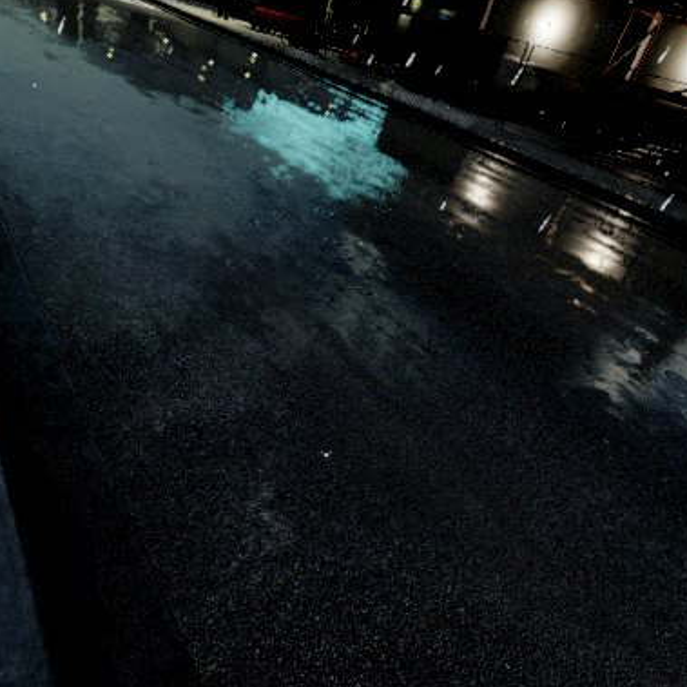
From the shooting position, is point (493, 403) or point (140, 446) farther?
point (493, 403)

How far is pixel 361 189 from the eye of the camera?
7.86m

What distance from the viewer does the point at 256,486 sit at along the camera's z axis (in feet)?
8.16

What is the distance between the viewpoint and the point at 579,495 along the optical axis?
3135mm

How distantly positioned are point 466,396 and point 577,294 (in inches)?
126

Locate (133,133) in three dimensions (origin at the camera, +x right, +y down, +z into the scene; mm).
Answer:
(-2594, -2547, 7219)

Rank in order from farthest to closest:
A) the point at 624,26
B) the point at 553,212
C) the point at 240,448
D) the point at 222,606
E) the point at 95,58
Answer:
the point at 624,26
the point at 95,58
the point at 553,212
the point at 240,448
the point at 222,606

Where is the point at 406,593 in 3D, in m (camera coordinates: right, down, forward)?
(0.25, 0.98, 2.21)

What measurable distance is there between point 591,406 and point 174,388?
285 cm

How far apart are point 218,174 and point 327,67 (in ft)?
51.0

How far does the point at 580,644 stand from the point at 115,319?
286cm

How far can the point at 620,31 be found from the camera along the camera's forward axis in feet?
70.3

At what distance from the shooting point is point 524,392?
4026 mm

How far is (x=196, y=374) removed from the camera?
10.2 feet

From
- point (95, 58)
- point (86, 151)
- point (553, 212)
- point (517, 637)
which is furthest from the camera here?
point (95, 58)

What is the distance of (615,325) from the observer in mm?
5815

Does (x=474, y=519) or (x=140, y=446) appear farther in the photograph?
(x=474, y=519)

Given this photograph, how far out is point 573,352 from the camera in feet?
16.1

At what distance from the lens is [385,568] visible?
229 centimetres

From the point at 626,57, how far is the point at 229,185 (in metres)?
22.1

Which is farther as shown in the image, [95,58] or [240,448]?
[95,58]

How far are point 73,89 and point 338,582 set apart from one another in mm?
8641

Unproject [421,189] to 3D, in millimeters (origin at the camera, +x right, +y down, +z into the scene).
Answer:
(1116, -2218, 8865)
